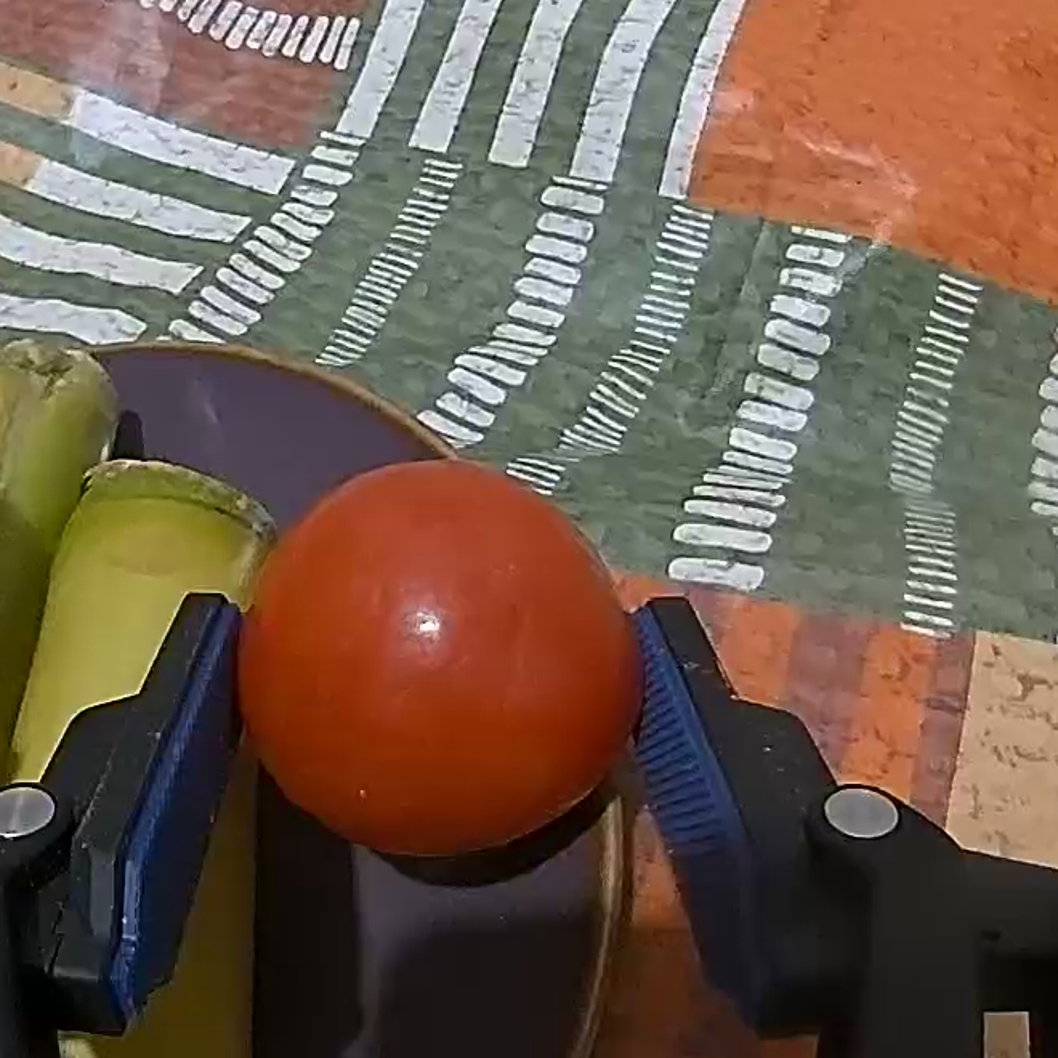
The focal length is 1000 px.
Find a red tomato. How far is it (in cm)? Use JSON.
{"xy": [441, 670], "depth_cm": 9.9}
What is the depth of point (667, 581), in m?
0.161
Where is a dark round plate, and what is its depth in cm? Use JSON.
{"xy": [424, 1026], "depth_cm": 10.3}
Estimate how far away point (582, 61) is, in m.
0.253
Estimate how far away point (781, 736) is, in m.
0.088
